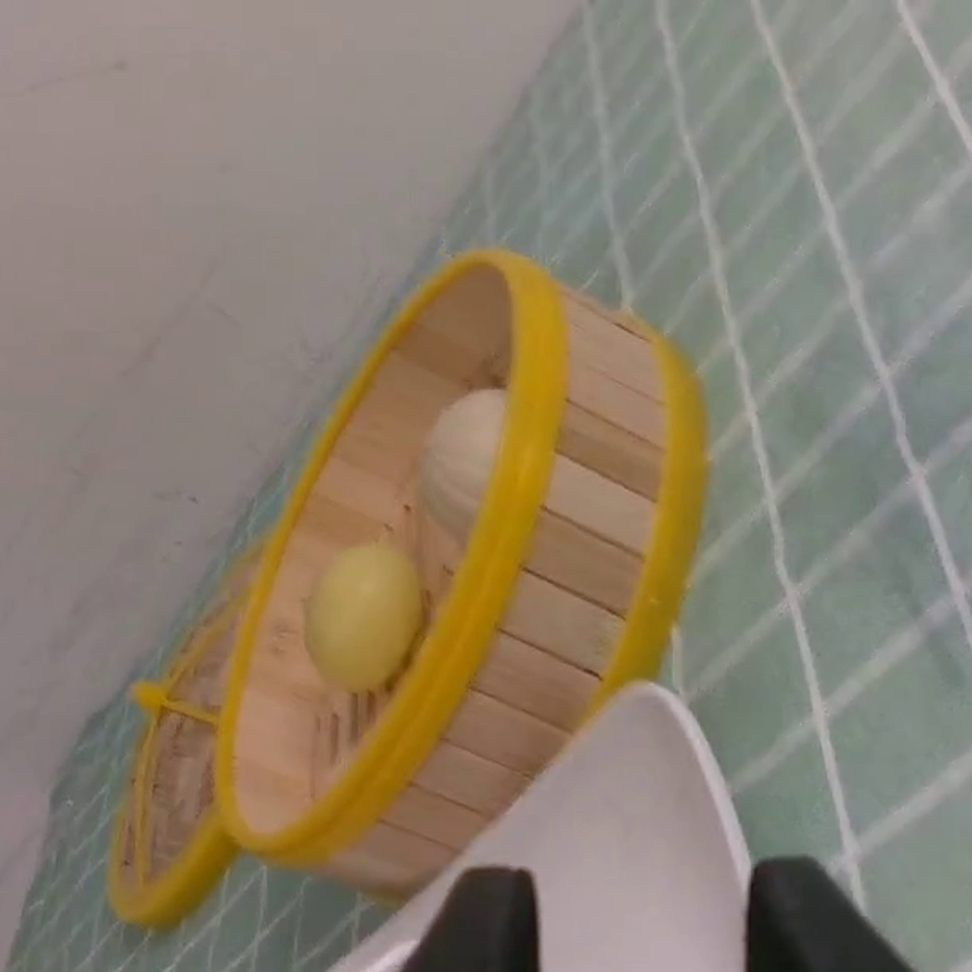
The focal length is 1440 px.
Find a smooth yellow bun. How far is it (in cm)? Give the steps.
Pixel: (366, 618)
Edges: (330, 682), (397, 548)
Span in pixels = √((397 − 330)² + (682 − 548)²) = 150 px
Actual span ≈ 5.6 cm
Distance = focal length × actual span / span in pixels = 1440 × 5.6 / 150 = 53.8 cm
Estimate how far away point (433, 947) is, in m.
0.100
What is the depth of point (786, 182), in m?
0.483
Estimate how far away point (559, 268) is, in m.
0.648
